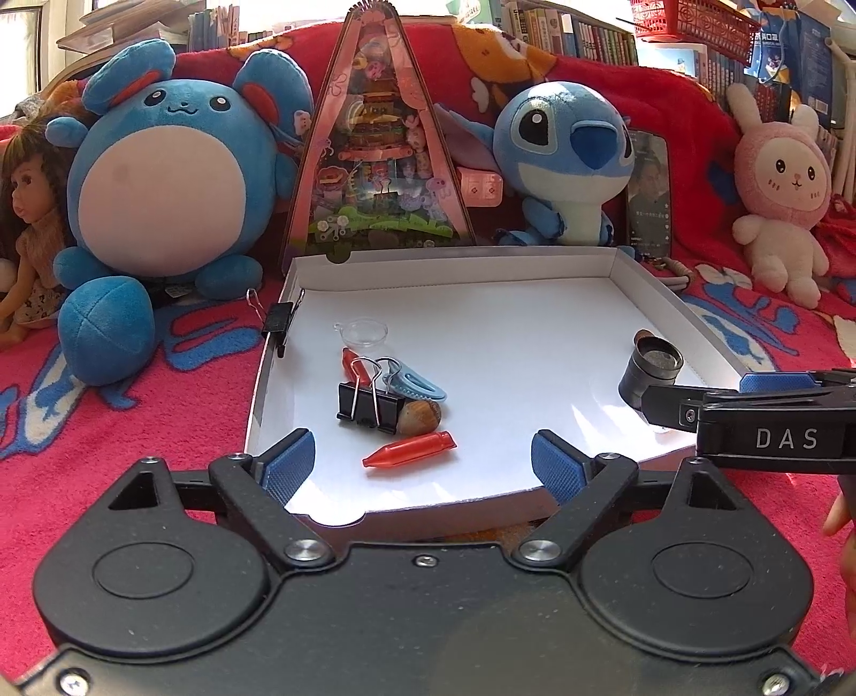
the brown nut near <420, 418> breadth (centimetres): 2.1
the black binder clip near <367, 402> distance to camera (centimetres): 20.1
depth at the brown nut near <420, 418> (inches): 7.6
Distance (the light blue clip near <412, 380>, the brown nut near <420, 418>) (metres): 0.033
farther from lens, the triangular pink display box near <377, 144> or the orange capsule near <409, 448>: triangular pink display box
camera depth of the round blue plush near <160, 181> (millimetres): 233
